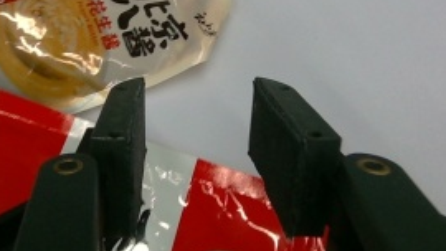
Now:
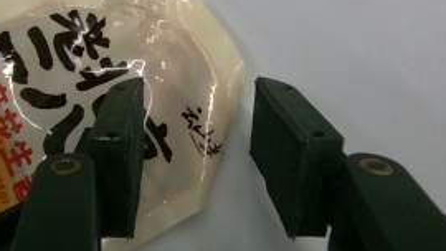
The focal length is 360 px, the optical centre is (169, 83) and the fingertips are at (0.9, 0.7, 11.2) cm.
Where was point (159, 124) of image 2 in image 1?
[180, 22]
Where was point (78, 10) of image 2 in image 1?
out of view
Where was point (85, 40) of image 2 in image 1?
out of view
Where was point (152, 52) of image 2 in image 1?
out of view
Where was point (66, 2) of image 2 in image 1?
out of view
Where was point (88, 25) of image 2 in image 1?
out of view
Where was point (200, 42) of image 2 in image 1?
out of view
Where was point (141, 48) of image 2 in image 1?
out of view
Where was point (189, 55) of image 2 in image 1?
out of view
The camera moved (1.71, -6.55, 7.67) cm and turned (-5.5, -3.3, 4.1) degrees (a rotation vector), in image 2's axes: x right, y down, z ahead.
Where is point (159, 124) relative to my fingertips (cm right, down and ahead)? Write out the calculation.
Same point in image 1: (180, 22)
Lens distortion: small
Without the rotation = (180, 22) rotated by (5.5, 3.3, -4.1) degrees = (196, -16)
Shift in y = -16 - 124 = -140 px
Pixels from centre = -16 - 83 = -99 px
Depth = (focal length · move down - pixels from centre · move ahead) / shift = (360 · (-6.55) - (-99) · 7.67) / (-140) = (-2358 - (-759.33)) / (-140) = -1598.67 / (-140) = 11.4 cm
Right of the camera = (x - centre x) · depth / focal length = (159 - 169) · 11.4 / 360 = -0.3 cm
Down from the camera = (y - centre y) · depth / focal length = (124 - 83) · 11.4 / 360 = 1.3 cm
From the fingertips = (right, down, depth) - fingertips = (-0.3, 1.3, 11.4) - (0.9, 0.7, 11.2) = (-1.2, 0.6, 0.2) cm
Between the fingers? yes
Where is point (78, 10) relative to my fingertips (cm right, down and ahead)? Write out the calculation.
Same point in image 1: out of view, so can't triangulate
Estimated depth ≈ 12.2 cm
Right of the camera = (x - centre x) · depth / focal length = (78 - 169) · 12.2 / 360 = -3.1 cm
Down from the camera = (y - centre y) · depth / focal length = (10 - 83) · 12.2 / 360 = -2.5 cm
From the fingertips = (right, down, depth) - fingertips = (-3.1, -2.5, 12.2) - (0.9, 0.7, 11.2) = (-4.0, -3.2, 1.0) cm
Between the fingers? no
